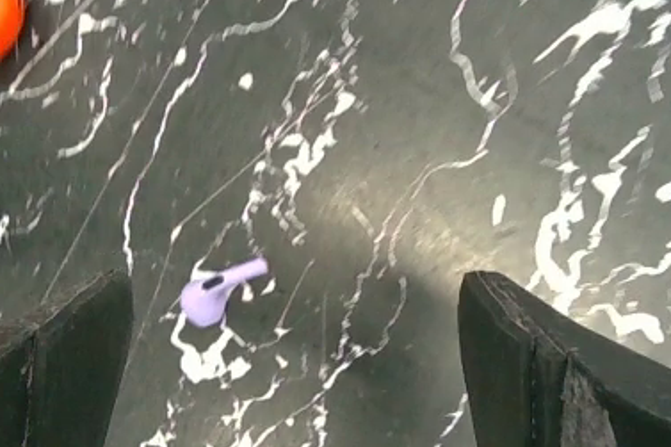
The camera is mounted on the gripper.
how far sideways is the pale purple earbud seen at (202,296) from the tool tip 3.5 centimeters to the left.
